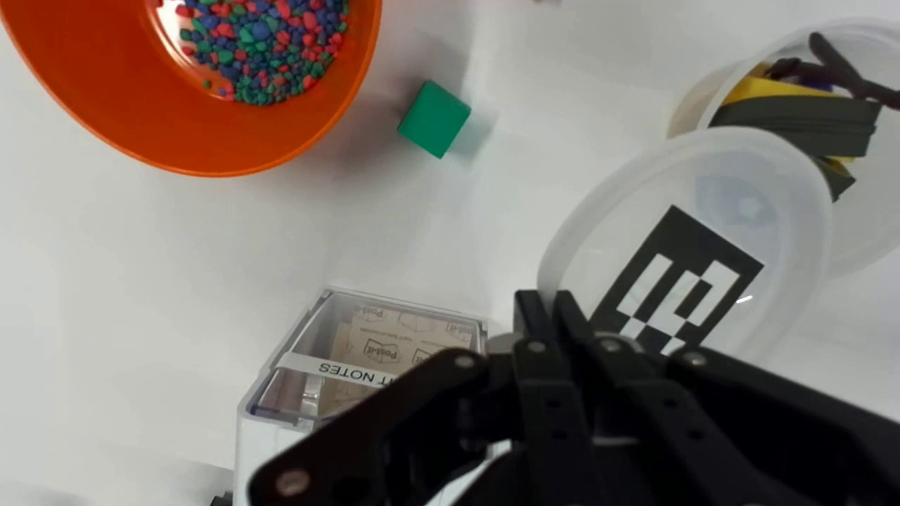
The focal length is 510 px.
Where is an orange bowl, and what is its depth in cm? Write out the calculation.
Position in the image: (105, 91)
Edge pixels: (46, 88), (359, 88)
Apparent size = 359 - 46 = 313 px
Physical size ≈ 15.1 cm
Depth = focal length * physical size / apparent size = 510 * 15.1 / 313 = 24.6 cm
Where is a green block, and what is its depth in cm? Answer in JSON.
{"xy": [434, 119], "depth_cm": 27.5}
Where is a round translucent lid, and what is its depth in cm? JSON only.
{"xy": [766, 295], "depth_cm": 19.4}
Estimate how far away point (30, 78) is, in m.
0.31
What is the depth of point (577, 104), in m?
0.30
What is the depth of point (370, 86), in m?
0.30
